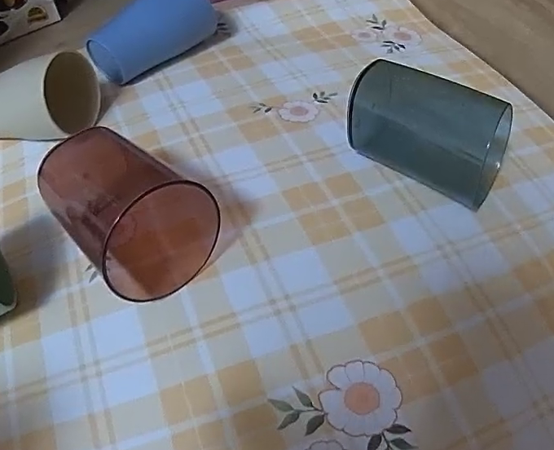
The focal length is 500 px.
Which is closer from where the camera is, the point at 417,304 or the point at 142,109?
the point at 417,304

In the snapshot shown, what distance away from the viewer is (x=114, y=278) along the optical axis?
235mm

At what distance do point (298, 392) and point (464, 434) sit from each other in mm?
84

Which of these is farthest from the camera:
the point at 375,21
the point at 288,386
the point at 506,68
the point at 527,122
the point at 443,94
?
the point at 375,21

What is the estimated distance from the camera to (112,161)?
0.247 metres

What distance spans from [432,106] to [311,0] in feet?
0.937

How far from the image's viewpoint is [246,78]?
41.8 cm

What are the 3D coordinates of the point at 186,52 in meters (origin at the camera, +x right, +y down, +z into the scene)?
(-0.077, -0.167, 0.460)

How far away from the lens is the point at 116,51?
39.4 cm

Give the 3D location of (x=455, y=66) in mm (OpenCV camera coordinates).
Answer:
(169, -151, 433)

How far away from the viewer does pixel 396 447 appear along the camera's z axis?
208mm

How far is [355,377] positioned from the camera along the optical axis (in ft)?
0.764

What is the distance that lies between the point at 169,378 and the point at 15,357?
9.2cm

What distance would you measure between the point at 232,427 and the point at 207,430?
1.2 centimetres

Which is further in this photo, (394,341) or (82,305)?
(82,305)

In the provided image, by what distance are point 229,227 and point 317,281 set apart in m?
0.065

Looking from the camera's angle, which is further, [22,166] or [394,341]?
[22,166]

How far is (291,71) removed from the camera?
42.4 cm

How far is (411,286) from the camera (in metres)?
0.268

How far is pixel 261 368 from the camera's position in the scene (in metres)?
0.237

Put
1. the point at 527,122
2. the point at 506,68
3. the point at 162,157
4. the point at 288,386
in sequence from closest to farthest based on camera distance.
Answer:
the point at 288,386 < the point at 162,157 < the point at 527,122 < the point at 506,68

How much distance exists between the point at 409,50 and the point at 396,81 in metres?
0.183

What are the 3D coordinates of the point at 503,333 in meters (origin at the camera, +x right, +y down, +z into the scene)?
(0.124, 0.050, 0.248)
